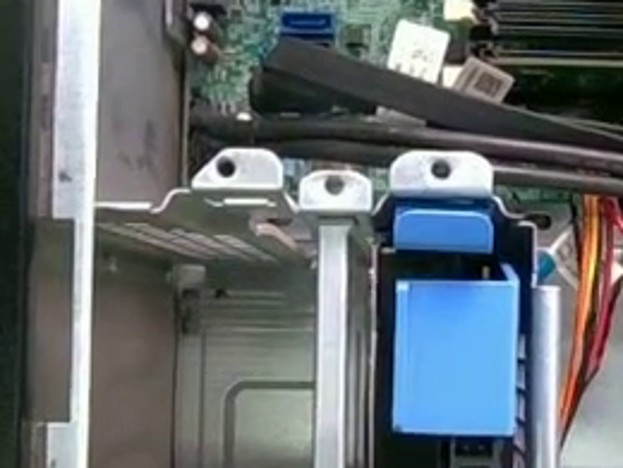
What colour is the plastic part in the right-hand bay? It is blue.
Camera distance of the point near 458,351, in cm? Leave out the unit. 15.7
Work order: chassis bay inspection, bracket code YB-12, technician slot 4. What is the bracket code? YB-12
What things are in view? A metal computer-style chassis with bays and screw tabs, a plastic part in one bay, a green circuit board, and several cables and wires.
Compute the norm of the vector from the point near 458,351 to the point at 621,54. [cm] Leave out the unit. 17.7
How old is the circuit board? I can't tell the circuit board's age from the photo.
